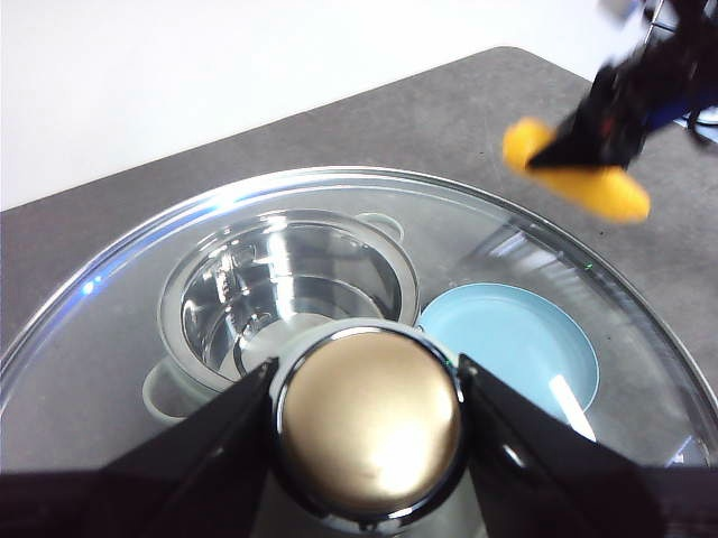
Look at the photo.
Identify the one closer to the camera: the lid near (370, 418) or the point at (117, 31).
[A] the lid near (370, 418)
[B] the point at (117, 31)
A
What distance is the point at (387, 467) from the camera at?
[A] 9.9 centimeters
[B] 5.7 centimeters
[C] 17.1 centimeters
A
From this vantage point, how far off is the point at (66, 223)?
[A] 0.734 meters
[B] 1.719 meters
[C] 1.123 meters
A
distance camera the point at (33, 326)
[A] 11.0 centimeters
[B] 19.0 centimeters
B
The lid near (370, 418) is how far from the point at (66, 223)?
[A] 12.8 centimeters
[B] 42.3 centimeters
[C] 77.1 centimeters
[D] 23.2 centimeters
C
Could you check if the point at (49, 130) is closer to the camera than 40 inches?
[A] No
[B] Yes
B
